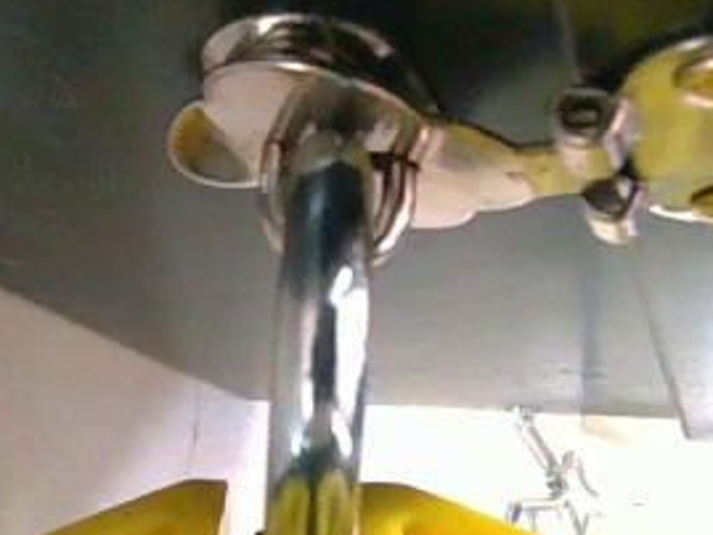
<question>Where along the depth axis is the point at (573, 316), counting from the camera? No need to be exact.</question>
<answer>The depth is 0.13 m.</answer>
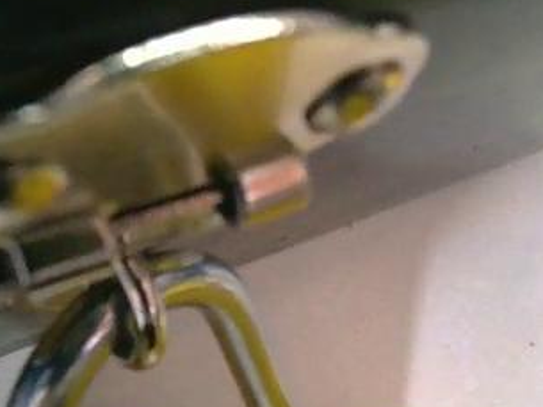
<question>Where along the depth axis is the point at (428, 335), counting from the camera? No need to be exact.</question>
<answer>The depth is 0.12 m.</answer>
